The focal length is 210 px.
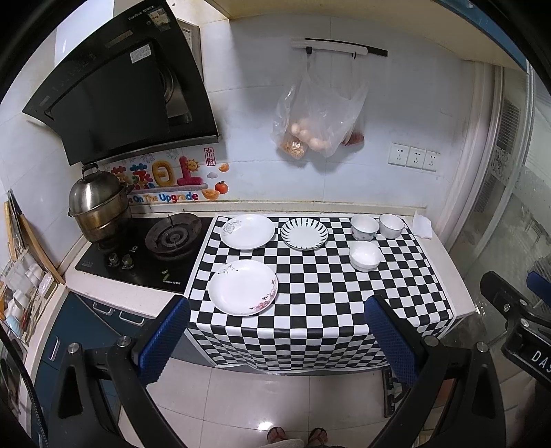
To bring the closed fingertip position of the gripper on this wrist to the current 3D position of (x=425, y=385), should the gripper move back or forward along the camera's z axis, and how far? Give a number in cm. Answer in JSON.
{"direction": "back", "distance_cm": 8.7}

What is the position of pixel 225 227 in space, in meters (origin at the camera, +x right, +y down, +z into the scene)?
(-0.200, -0.025, 0.822)

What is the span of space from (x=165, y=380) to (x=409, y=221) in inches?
65.70

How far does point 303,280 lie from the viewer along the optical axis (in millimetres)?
641

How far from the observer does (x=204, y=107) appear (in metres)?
0.559

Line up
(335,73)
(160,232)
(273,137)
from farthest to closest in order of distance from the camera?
(160,232) → (273,137) → (335,73)

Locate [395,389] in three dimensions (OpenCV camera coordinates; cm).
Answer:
(68.9, 89.7, 82.2)

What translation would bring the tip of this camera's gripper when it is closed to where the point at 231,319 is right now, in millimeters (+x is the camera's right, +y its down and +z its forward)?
(-123, 200, 410)

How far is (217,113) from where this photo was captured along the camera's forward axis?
674mm

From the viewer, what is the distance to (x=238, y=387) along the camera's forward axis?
982mm

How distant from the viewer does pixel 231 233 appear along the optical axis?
825 mm

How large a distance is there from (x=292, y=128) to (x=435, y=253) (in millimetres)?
746

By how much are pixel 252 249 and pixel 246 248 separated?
2.5 centimetres

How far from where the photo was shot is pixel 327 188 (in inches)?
33.80

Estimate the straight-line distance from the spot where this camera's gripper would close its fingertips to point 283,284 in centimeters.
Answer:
51.5

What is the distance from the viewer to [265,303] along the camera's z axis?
0.563 meters

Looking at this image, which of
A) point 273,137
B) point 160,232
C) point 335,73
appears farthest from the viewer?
point 160,232

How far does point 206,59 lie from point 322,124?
0.484m

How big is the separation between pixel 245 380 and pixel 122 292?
86.1cm

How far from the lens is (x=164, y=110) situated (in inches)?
18.07

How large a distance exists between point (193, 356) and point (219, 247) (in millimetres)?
578

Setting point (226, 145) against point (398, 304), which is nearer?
point (398, 304)

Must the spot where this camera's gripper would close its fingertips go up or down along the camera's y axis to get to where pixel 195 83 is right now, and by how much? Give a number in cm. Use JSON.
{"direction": "up", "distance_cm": 47.8}

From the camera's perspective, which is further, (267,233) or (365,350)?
(267,233)

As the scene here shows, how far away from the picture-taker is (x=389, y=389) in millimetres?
835

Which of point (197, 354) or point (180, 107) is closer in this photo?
point (180, 107)

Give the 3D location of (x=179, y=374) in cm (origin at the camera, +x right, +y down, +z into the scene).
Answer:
(-60.8, 88.5, 101.7)
